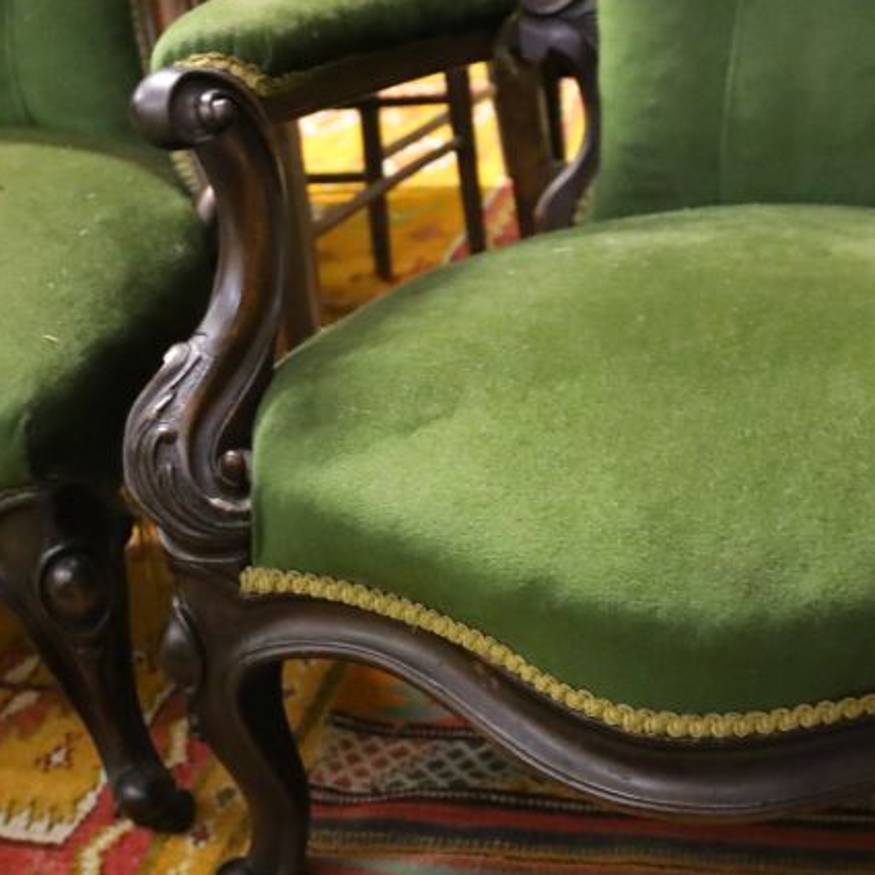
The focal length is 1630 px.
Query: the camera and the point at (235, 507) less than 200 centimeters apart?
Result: yes
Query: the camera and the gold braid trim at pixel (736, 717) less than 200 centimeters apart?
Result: yes
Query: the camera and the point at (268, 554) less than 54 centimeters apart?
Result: no
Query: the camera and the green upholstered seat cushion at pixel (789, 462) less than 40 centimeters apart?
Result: no
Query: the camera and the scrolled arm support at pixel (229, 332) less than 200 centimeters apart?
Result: yes
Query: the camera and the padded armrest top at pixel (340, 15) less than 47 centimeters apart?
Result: no
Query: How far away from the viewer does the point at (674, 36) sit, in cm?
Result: approximately 114.3 centimeters
